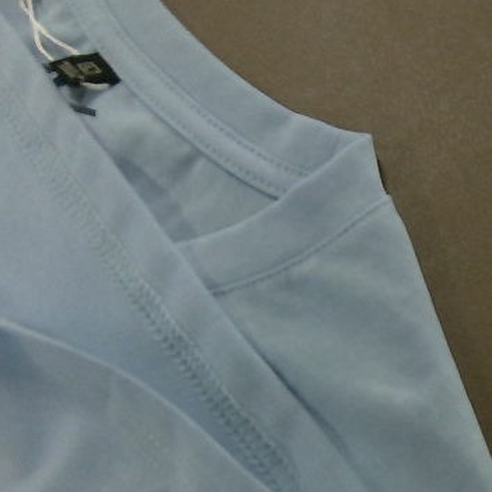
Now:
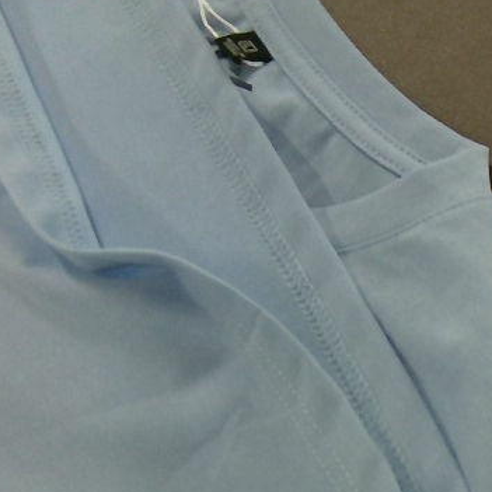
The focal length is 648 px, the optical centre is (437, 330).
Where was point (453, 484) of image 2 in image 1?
out of view
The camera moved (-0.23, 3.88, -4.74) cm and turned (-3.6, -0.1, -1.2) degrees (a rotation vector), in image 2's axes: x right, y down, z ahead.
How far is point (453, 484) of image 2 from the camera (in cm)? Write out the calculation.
Same point in image 1: out of view, so can't triangulate
Depth by eye ≈ 19.0 cm
